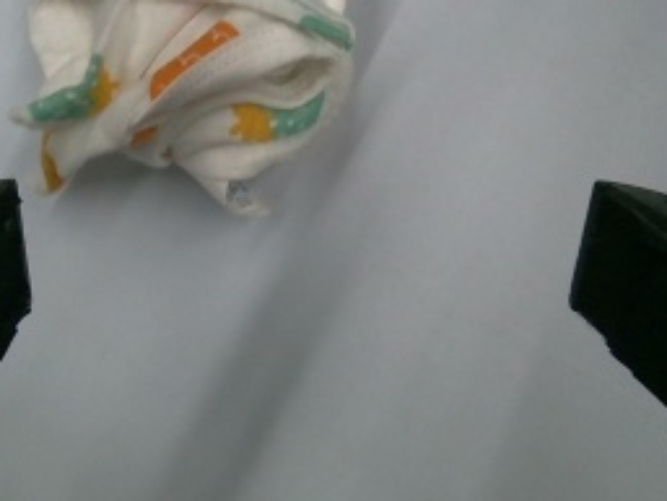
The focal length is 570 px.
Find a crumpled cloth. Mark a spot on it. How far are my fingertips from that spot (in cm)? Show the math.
Where the fingertips would meet: pixel (307, 199), depth ≈ 11.2 cm
Crumpled cloth: pixel (201, 35), depth ≈ 12.9 cm
Ahead = object depth - fingertip depth = 12.9 - 11.2 = 1.7 cm
Right of the fingertips ≈ -2.3 cm
Down from the fingertips ≈ -3.7 cm
Distance = sqrt(ahead^2 + right^2 + down^2) = sqrt(1.7^2 + (-2.3)^2 + (-3.7)^2) = 4.7 cm
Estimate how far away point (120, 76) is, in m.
0.13
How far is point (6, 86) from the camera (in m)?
0.18
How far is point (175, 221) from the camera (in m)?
0.18
